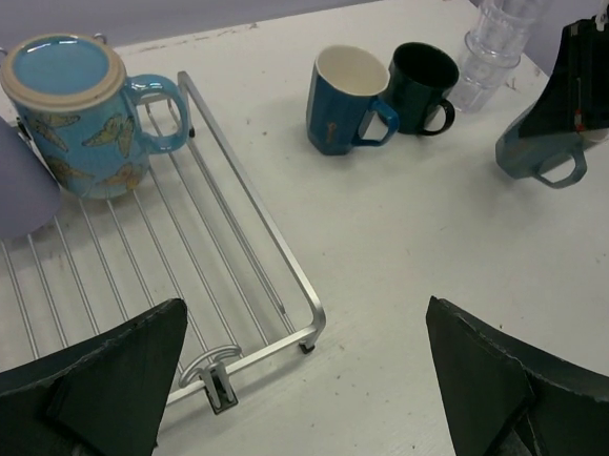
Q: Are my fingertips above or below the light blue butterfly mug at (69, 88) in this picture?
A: In the picture, the fingertips are below the light blue butterfly mug at (69, 88).
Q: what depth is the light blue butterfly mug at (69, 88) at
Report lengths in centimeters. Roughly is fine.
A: Estimated at 29 cm.
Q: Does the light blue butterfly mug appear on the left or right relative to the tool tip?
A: Left, judging by the image.
